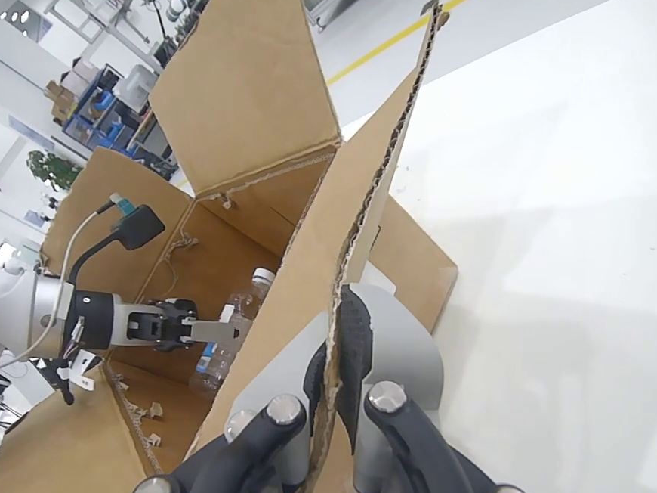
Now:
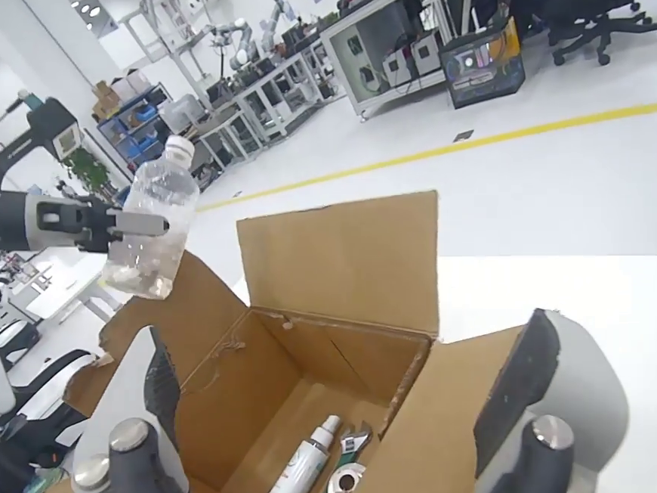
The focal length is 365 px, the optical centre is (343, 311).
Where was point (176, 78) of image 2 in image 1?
[120, 52]
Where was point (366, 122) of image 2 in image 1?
[324, 30]
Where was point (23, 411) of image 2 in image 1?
hidden
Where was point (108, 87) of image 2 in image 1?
[58, 86]
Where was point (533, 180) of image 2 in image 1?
[517, 23]
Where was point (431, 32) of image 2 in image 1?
out of view
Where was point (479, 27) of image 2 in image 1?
out of view
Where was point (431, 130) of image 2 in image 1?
[395, 11]
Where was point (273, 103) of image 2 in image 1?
hidden
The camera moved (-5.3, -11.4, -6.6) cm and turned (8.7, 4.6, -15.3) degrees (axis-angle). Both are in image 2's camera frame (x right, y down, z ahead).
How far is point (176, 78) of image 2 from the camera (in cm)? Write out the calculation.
Same point in image 1: (120, 52)
Lens distortion: too large to triangulate
Depth ≈ 522.8 cm
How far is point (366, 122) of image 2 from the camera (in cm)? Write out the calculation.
Same point in image 1: (324, 30)
Lens distortion: too large to triangulate
Depth ≈ 356.2 cm
